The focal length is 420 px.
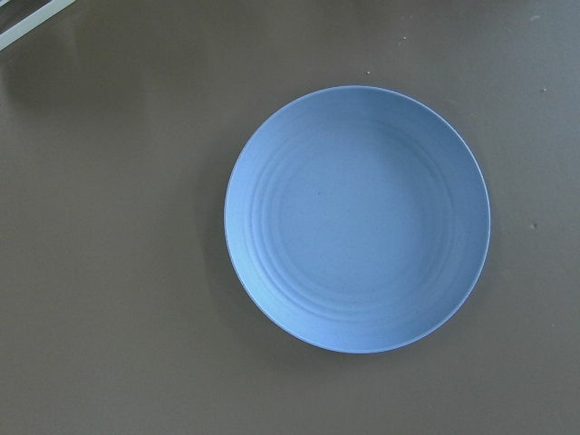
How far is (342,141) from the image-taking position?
0.381m

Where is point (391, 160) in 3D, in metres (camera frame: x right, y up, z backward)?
(0.091, 0.053, -0.381)

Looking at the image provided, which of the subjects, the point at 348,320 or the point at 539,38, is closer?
the point at 348,320

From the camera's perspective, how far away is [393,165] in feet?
1.250

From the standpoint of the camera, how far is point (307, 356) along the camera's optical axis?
36.8 centimetres

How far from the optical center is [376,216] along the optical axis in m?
0.378

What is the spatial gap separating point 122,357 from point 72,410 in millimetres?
60

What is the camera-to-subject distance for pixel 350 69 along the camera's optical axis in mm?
390

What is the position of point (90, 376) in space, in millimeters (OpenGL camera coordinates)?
(-171, -134, -359)

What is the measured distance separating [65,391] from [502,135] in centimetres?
44.8

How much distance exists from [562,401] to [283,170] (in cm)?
32.2

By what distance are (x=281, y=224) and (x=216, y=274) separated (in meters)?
0.072

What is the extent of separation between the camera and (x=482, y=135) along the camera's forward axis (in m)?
0.389

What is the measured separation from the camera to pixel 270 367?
0.366 m

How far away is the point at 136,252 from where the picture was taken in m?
0.370

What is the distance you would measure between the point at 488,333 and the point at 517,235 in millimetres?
92

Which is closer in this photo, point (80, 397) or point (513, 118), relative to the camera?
point (80, 397)

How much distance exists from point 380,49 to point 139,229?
27.4 cm

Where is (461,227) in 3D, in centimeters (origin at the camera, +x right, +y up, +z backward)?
(15.1, -0.6, -37.3)

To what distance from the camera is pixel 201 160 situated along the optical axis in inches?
14.91
